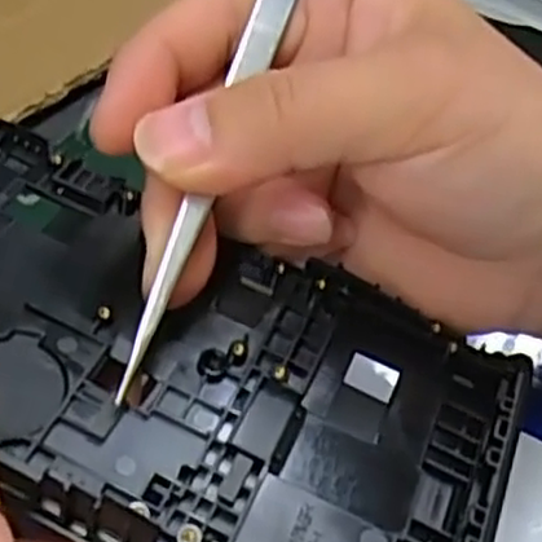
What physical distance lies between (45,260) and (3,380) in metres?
0.030

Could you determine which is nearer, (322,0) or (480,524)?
(480,524)

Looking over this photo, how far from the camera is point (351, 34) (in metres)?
0.181

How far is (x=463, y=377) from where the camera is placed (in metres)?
0.196

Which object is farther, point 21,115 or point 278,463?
point 21,115

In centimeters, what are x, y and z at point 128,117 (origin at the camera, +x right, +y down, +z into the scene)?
(-2.7, -3.0, 16.8)

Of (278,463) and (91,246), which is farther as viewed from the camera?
(91,246)

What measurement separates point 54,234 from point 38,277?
0.50 inches

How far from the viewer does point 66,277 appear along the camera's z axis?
18.7cm

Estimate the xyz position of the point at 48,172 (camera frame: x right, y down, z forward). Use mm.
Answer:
(-52, -23, 205)

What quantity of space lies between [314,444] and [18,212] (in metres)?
0.082

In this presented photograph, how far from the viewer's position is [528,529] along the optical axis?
0.227m

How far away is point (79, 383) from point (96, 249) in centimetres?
3.4

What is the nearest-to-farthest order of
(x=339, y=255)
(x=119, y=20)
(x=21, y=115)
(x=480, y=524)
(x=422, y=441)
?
(x=480, y=524)
(x=422, y=441)
(x=339, y=255)
(x=21, y=115)
(x=119, y=20)

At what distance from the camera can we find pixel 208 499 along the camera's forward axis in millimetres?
160

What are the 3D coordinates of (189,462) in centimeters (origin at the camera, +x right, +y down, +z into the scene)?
(-1.5, 3.4, 16.4)

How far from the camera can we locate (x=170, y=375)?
0.177 metres

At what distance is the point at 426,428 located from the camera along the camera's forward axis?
0.183m

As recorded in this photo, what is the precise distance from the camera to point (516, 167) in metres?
0.163

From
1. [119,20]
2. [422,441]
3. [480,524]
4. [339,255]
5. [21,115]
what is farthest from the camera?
[119,20]

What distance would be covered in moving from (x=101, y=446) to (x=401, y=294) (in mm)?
74

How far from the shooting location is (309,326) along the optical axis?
19.3 cm

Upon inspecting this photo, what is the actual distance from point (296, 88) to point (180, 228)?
0.117ft
